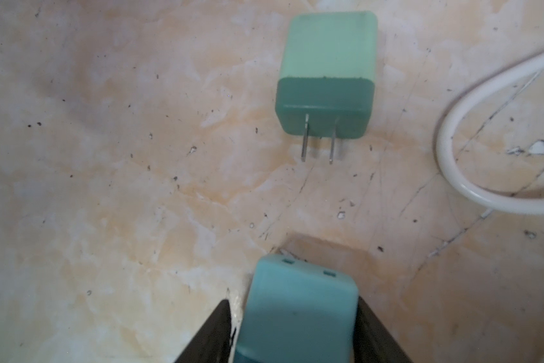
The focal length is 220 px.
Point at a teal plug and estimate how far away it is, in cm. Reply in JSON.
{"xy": [327, 76], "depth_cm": 9.0}
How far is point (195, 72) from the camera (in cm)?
13.6
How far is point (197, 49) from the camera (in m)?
0.14
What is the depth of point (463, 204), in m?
0.10
